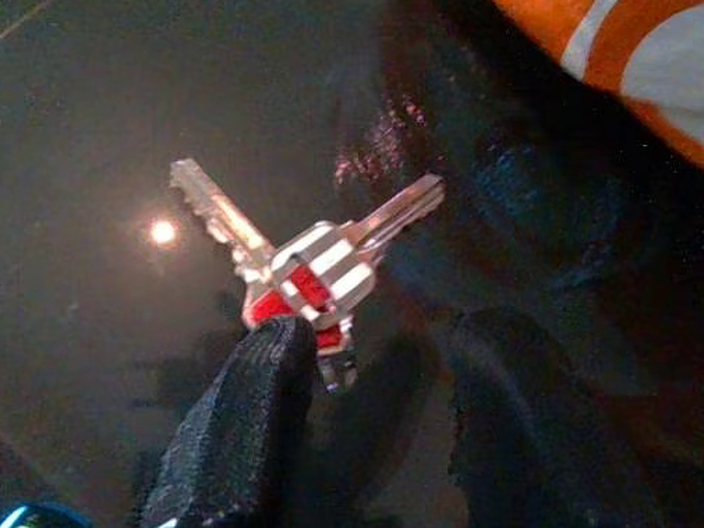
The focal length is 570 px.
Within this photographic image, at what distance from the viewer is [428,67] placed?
14.6 centimetres

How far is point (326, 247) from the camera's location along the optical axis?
0.125m

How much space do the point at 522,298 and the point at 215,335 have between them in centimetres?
7.3

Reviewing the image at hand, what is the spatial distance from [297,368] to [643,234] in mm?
104

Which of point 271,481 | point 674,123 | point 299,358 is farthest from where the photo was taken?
point 674,123

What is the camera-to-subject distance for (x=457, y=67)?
14.6 cm

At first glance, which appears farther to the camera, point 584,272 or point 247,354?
point 584,272

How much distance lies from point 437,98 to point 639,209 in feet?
0.192

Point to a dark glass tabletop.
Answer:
(59, 117)

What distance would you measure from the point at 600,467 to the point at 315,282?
6.9cm

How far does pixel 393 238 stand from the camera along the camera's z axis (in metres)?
0.128

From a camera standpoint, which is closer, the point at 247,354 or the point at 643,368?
the point at 247,354

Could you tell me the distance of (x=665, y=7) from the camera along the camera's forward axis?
0.106m

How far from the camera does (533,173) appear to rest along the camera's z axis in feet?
0.471

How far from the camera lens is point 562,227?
141 millimetres

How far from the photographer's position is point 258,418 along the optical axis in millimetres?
69

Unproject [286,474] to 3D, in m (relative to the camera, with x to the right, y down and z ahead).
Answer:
(-0.008, 0.025, 0.067)

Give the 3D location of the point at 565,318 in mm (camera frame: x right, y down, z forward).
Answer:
(51, 13, 135)
